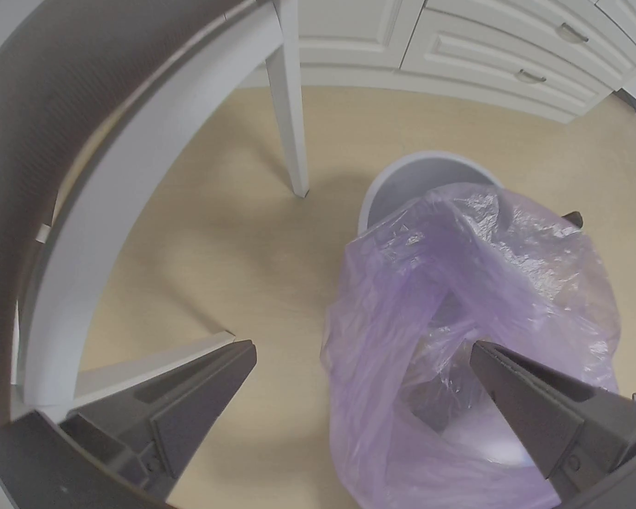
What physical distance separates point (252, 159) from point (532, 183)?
775mm

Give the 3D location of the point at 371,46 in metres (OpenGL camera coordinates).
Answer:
(0.103, 0.471, -0.413)

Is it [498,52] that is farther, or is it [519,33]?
[498,52]

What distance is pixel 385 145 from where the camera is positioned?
522 millimetres

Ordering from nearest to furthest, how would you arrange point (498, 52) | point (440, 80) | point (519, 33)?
point (519, 33), point (498, 52), point (440, 80)

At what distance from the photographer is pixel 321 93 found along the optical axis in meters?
0.55

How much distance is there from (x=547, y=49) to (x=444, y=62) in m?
0.29

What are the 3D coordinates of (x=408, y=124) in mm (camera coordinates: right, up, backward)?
(228, 337, -533)

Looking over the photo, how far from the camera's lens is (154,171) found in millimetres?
124

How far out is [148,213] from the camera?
497 mm

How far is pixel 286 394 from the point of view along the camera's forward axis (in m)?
0.44

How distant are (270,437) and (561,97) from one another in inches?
48.81

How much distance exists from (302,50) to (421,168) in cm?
42.6

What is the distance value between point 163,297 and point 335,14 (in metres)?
0.67

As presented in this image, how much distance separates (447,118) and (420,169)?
0.45m

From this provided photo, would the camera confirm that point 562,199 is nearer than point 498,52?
No

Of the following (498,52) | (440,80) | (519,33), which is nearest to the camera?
(519,33)

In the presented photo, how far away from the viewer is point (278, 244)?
48.3 centimetres

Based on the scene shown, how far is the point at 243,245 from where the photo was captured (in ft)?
1.58

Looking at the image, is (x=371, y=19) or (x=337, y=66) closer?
(x=371, y=19)

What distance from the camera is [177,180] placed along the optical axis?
0.51m

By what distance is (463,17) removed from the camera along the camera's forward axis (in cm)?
29.1

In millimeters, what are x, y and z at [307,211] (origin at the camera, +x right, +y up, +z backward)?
(-23, 88, -494)
